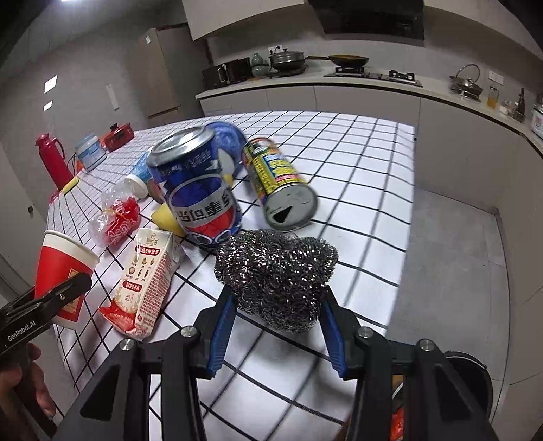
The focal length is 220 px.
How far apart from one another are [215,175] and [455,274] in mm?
1379

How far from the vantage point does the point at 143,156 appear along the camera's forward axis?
0.330 m

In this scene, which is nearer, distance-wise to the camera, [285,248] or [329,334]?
[329,334]

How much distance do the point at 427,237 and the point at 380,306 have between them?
1340 millimetres

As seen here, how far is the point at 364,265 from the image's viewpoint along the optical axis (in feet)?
0.551

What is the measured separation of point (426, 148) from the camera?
1193mm

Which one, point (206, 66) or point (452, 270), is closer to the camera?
point (452, 270)

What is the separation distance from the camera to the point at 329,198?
0.235 m

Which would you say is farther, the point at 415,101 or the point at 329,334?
the point at 415,101

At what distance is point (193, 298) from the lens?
175 mm

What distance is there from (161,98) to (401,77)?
236.0cm

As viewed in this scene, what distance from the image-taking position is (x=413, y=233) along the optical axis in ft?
3.848

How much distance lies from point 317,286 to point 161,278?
0.142m

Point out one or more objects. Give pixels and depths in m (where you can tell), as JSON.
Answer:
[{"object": "blue can", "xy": [199, 192], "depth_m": 0.163}, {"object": "crumpled red plastic bag", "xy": [116, 217], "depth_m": 0.245}, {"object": "dark bin", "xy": [469, 381]}, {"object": "milk carton", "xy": [143, 280], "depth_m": 0.163}, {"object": "yellow-green can", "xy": [278, 182], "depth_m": 0.186}, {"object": "steel wool scourer", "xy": [276, 273], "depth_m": 0.100}]

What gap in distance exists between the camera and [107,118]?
1.897 metres

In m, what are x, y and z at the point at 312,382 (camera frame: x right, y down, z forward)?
(0.027, 0.106, 0.111)

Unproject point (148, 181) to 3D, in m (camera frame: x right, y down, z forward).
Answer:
(-0.177, -0.058, 0.273)

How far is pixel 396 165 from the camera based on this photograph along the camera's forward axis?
0.265 m
